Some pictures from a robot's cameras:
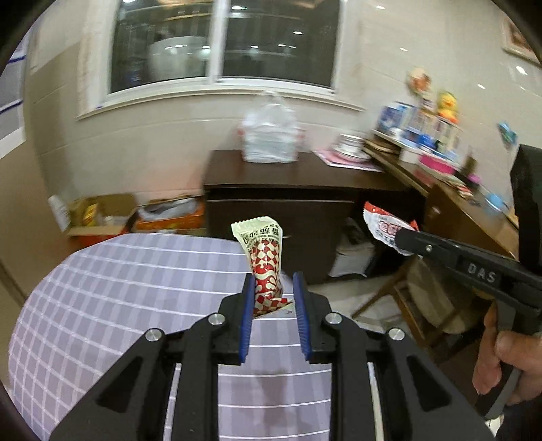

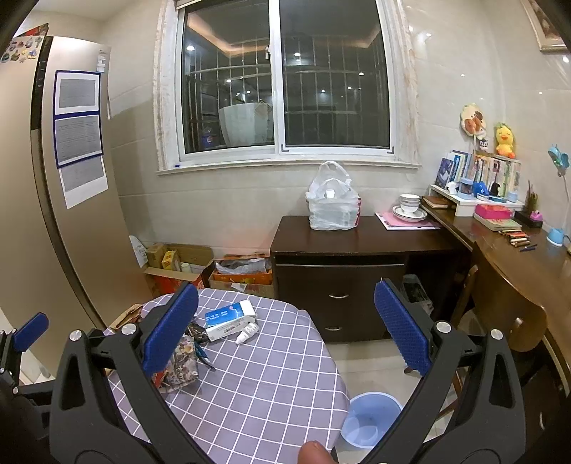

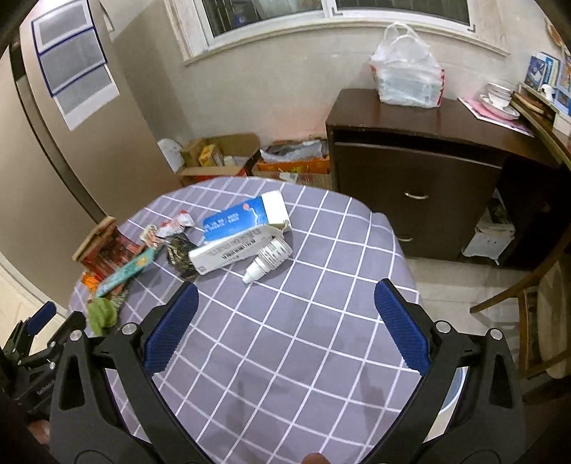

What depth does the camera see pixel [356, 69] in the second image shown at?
100.7 cm
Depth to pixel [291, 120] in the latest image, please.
104.7 cm
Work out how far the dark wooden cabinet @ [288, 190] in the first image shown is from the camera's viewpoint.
74.0 cm
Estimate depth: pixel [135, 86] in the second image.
103.8 cm
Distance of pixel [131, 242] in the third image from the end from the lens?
32.4 cm
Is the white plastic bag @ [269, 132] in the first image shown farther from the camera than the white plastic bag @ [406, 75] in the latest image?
yes
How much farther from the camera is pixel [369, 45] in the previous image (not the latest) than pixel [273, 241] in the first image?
78.1 cm
